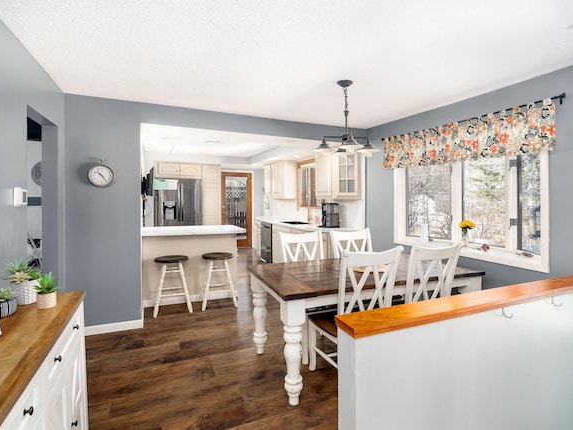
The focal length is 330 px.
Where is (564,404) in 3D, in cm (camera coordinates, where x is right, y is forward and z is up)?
(150, 172, -102)

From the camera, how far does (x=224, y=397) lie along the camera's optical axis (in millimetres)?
2257

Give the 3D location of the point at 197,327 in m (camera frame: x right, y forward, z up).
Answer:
(-0.94, 3.49, -1.20)

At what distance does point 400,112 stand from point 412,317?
314 cm

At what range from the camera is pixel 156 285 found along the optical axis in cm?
419

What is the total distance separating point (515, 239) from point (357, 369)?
2574mm

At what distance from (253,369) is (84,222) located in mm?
2192

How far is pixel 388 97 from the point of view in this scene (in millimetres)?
3277

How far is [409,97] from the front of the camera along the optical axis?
328 centimetres

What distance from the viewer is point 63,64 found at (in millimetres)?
2531

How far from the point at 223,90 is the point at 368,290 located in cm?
221

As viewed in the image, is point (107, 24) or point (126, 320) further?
point (126, 320)

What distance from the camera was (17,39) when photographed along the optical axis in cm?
211

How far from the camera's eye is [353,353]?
4.00 ft

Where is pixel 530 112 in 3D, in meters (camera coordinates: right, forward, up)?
(2.01, 2.63, 0.84)

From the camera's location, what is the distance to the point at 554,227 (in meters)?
2.55

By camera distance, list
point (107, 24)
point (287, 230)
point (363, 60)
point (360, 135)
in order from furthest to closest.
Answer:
point (287, 230) > point (360, 135) > point (363, 60) > point (107, 24)

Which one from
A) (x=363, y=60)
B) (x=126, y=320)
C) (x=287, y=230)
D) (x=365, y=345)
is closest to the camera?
(x=365, y=345)

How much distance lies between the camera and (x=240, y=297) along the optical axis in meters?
4.52

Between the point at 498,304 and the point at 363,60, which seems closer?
the point at 498,304

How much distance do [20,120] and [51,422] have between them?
182 cm

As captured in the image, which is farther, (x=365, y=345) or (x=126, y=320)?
(x=126, y=320)

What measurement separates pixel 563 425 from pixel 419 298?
104 cm
